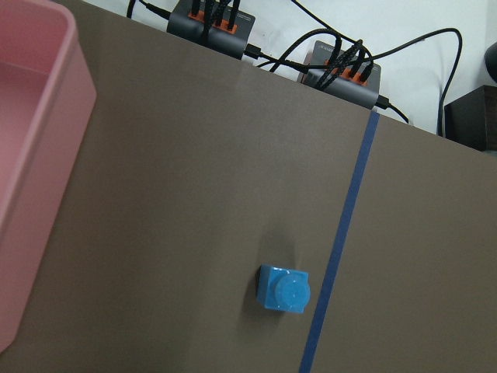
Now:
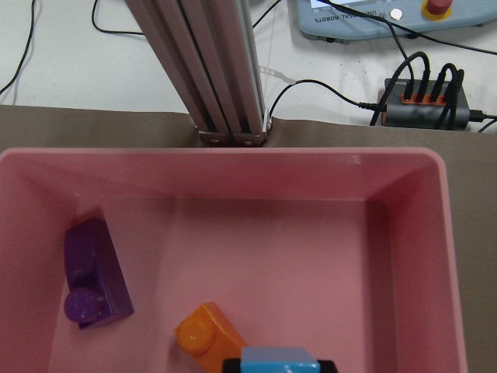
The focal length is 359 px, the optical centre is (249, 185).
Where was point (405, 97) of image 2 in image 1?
[192, 11]
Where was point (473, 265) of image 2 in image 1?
[156, 167]
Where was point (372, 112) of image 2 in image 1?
[166, 21]
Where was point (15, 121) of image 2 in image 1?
out of view
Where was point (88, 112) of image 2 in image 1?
out of view
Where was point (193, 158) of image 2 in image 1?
out of view
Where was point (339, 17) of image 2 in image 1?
out of view
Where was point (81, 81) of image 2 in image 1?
out of view
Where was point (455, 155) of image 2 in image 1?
[182, 63]
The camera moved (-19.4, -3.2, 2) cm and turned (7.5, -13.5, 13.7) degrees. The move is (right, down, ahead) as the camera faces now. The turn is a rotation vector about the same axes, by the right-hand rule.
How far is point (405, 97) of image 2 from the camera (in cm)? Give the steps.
Match in image 1: (192, 11)
Lens distortion: small
Corrected for the turn = (192, 11) rotated by (-7.5, 13.5, -13.7) degrees = (246, 76)
Shift in x = 246 - 405 = -159 px
Pixels from centre = 246 - 249 = -3 px
Depth = (focal length × move right - pixels from centre × move ahead) / shift = (359 × (-19.4) - (-3) × 2) / (-159) = (-6964.6 - (-6)) / (-159) = -6958.6 / (-159) = 43.8 cm
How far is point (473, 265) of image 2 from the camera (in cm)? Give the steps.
Match in image 1: (156, 167)
Lens distortion: small
Corrected for the turn = (156, 167) rotated by (-7.5, 13.5, -13.7) degrees = (246, 226)
Shift in x = 246 - 473 = -227 px
Pixels from centre = 246 - 249 = -3 px
Depth = (focal length × move right - pixels from centre × move ahead) / shift = (359 × (-19.4) - (-3) × 2) / (-227) = (-6964.6 - (-6)) / (-227) = -6958.6 / (-227) = 30.7 cm
